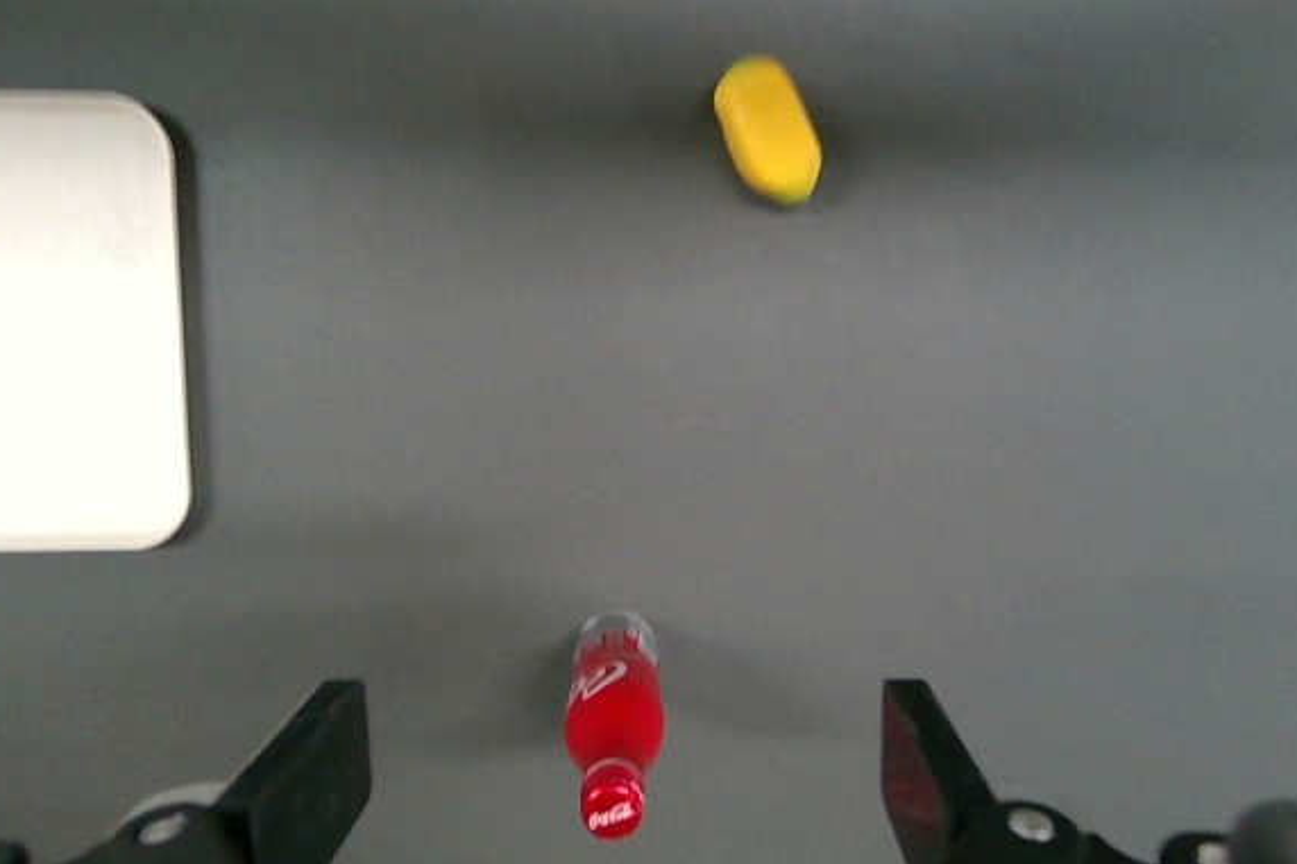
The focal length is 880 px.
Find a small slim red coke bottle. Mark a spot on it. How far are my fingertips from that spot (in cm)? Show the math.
Where the fingertips would meet: at (615, 695), depth ≈ 15.5 cm
Small slim red coke bottle: at (611, 713), depth ≈ 43.0 cm
Ahead = object depth − fingertip depth = 43.0 − 15.5 = 27.5 cm
Right of the fingertips ≈ -2.0 cm
Down from the fingertips ≈ 10.4 cm
Straight-line distance = √(ahead² + right² + down²) = √(27.5² + (-2.0)² + 10.4²) = 29.5 cm
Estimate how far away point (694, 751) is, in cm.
56.7
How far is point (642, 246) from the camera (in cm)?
53.5
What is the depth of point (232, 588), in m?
0.537
